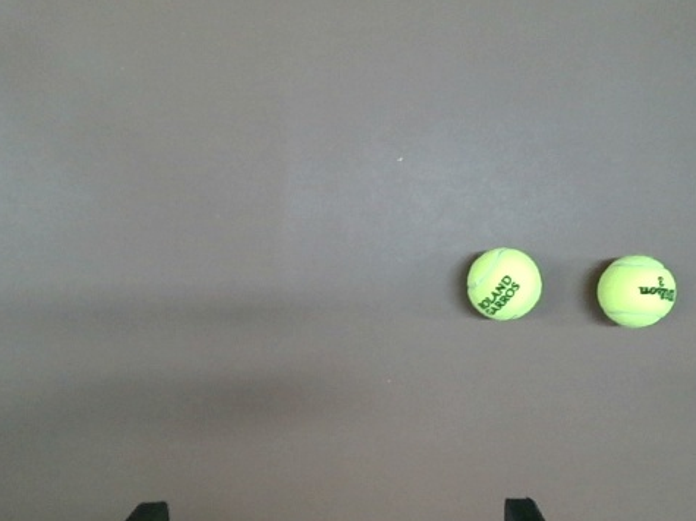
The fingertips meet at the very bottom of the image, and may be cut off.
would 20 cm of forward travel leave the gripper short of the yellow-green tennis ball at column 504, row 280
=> yes
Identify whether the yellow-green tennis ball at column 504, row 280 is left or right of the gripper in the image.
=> Right, that's it.
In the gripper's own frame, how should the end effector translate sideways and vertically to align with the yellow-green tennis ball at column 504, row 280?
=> The gripper should go 13.0 cm to the right and 4.0 cm up.
